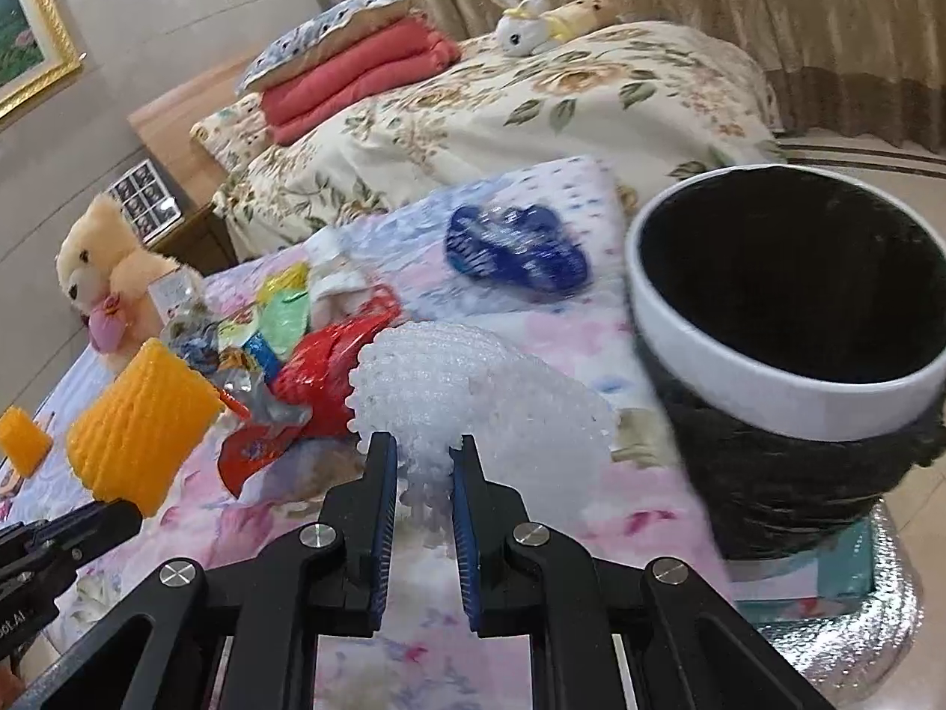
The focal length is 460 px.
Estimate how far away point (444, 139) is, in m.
0.814
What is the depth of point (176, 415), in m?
0.184
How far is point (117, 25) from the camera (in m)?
1.201
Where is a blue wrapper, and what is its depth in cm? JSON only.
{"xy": [516, 249], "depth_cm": 26.7}
